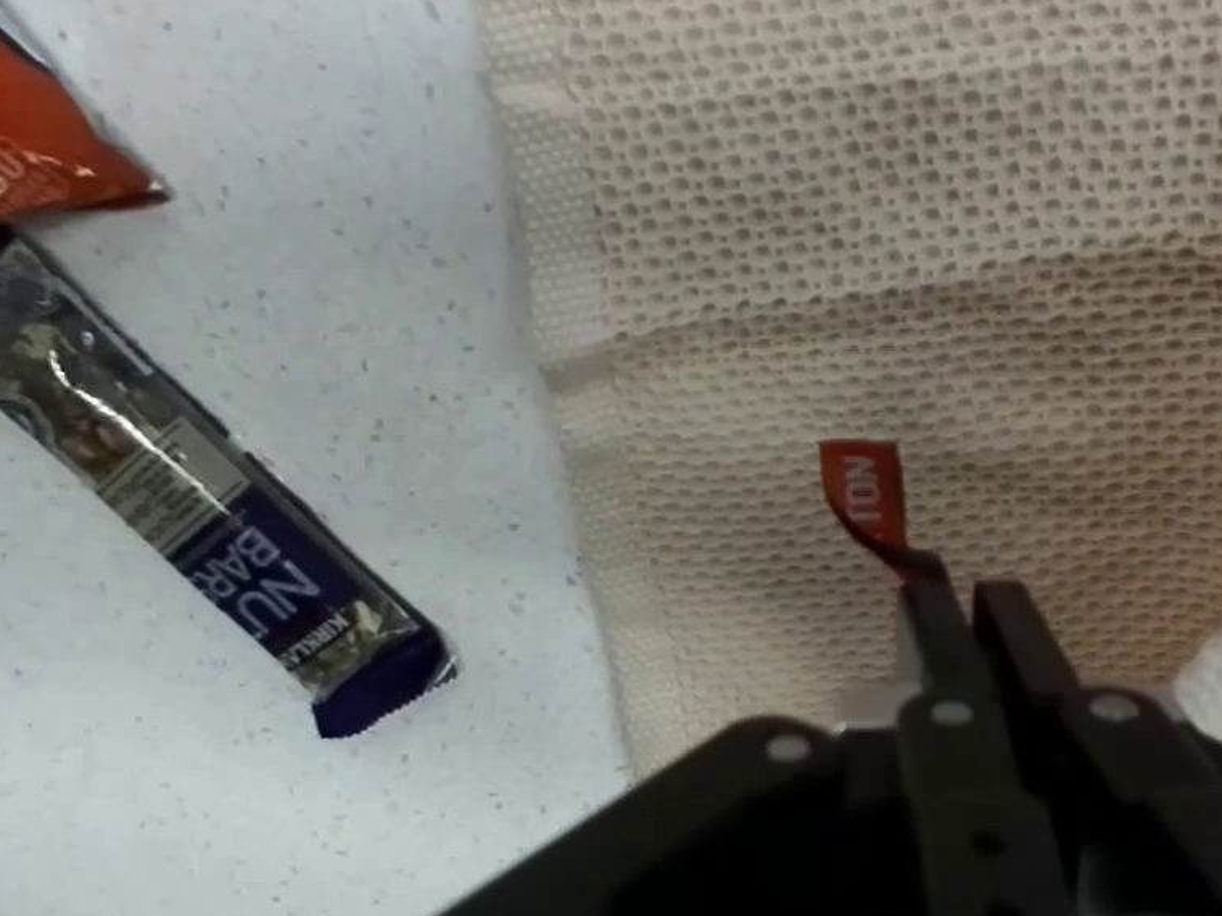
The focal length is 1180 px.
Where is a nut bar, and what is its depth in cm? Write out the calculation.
Pixel: (197, 483)
Edges: (128, 524), (223, 428)
Span in the image = sqrt((223 - 128)^2 + (524 - 428)^2) = 135 px
Actual span: about 3.5 cm
Distance from the camera = focal length * actual span / span in the image = 1180 * 3.5 / 135 = 30.6 cm
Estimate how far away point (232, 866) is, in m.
0.40
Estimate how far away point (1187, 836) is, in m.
0.10
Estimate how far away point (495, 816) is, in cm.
36.9
